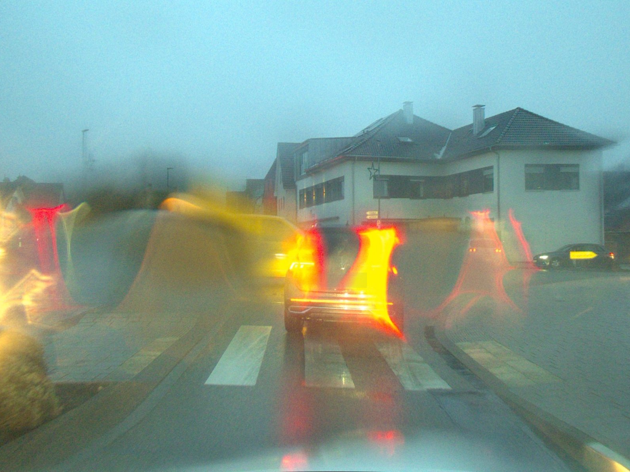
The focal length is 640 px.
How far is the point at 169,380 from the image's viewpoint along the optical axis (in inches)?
261

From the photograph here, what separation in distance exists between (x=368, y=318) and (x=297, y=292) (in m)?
1.05

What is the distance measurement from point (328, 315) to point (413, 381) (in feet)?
7.50

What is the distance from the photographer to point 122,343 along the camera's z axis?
8.60 m

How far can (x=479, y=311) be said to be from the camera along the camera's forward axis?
11886mm

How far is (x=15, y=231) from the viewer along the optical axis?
7047 centimetres

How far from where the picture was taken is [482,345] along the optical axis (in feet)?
28.5

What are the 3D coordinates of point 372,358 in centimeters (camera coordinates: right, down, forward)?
(76, 154, 839)

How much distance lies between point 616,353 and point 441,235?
35.4m

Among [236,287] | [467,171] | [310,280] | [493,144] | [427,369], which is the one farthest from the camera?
[467,171]

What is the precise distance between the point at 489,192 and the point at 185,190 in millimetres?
33885

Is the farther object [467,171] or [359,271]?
[467,171]

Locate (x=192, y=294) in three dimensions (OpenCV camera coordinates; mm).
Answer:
(-2342, 1063, 12211)

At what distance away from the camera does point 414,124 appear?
181 ft

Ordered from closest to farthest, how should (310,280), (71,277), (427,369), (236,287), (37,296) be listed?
1. (427,369)
2. (310,280)
3. (37,296)
4. (236,287)
5. (71,277)

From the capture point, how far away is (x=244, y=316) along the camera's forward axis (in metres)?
11.4

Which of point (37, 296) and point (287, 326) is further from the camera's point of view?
point (37, 296)

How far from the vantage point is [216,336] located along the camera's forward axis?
30.4 feet

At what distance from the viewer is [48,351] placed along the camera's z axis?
18.2 feet

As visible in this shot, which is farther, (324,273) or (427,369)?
(324,273)

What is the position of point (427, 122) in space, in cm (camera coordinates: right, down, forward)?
(994, -958, 5619)

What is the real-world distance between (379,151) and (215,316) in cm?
3891

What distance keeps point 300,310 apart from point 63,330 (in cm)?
387
